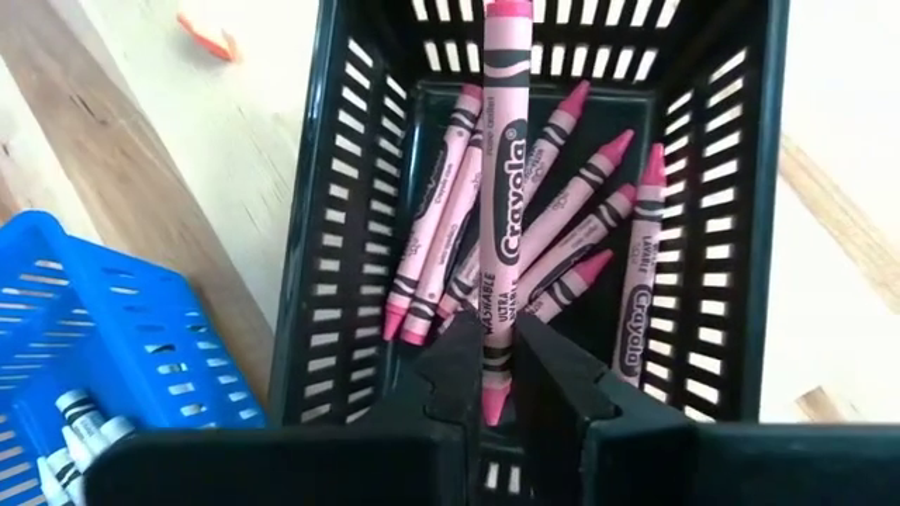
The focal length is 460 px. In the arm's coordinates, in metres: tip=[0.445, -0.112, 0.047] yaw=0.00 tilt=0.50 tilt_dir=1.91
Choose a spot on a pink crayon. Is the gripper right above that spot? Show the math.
Pink crayon: at (502, 211)
Going straight down, the gripper lands at: (515, 321)
Offset right in the image ≈ 0.002 m
Offset up in the image ≈ 0.024 m
Image right, in the arm's axes = (cos(yaw), sin(yaw)) = (cos(0.00), sin(0.00)) = (1.000, 0.000)
Image up, in the arm's axes = (-sin(yaw), cos(yaw)) = (0.000, 1.000)
Move = offset right × image right + offset up × image up = 0.002 × (1.000, 0.000) + 0.024 × (0.000, 1.000) = (0.002, 0.024) m
Goal = tip + move = (0.445, -0.112) + (0.002, 0.024) = (0.447, -0.088) m
Length of the move = √(0.002² + 0.024²) = 0.024 m
Lined up (within 0.02 m)? 0.024 ≥ 0.02, so no
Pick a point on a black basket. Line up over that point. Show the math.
Black basket: at (321, 245)
Going straight down, the gripper lands at: (515, 321)
Offset right in the image ≈ -0.049 m
Offset up in the image ≈ 0.022 m
Image right, in the arm's axes = (cos(yaw), sin(yaw)) = (cos(0.00), sin(0.00)) = (1.000, 0.000)
Image up, in the arm's axes = (-sin(yaw), cos(yaw)) = (0.000, 1.000)
Move = offset right × image right + offset up × image up = -0.049 × (1.000, 0.000) + 0.022 × (0.000, 1.000) = (-0.049, 0.022) m
Goal = tip + move = (0.445, -0.112) + (-0.049, 0.022) = (0.396, -0.090) m
Length of the move = √((-0.049)² + 0.022²) = 0.054 m
Lined up before the move (within 0.02 m)? 0.054 ≥ 0.02, so no
